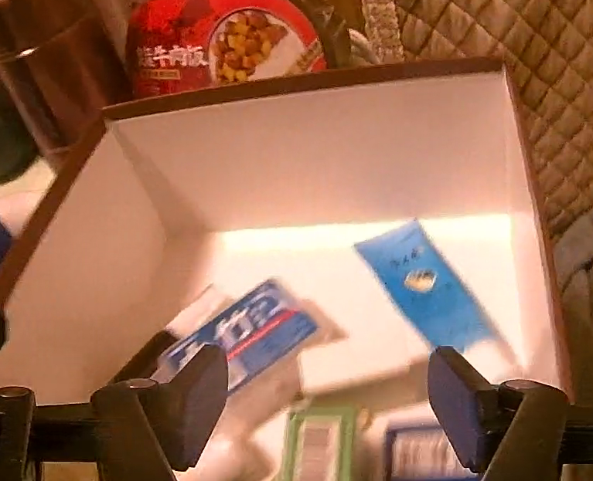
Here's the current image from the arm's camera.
Looking at this photo, what's the depth of the green carton at column 318, row 454? Measure in cm. A rough figure will do.
around 22 cm
Camera-to-surface at column 83, row 86 range? Measure in cm. A rough figure will do.
around 46 cm
How far away from the viewer does the surface at column 298, row 211 sit? Measure in cm. A rough figure will do.
around 38 cm
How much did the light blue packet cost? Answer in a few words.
Can't tell from the photo.
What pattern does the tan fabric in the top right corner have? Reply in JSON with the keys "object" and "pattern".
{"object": "tan fabric", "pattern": "quilted diamonds"}
How much deeper does the surface at column 148, row 41 sit in the image than the surface at column 371, row 313? Measure in cm. A rough figure will do.
around 14 cm
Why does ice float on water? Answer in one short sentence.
Ice is less dense than liquid water.
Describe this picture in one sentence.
Two dark gripper fingers reach over an open white box with a brown rim that holds several small packages, with a red container and some quilted fabric behind it.
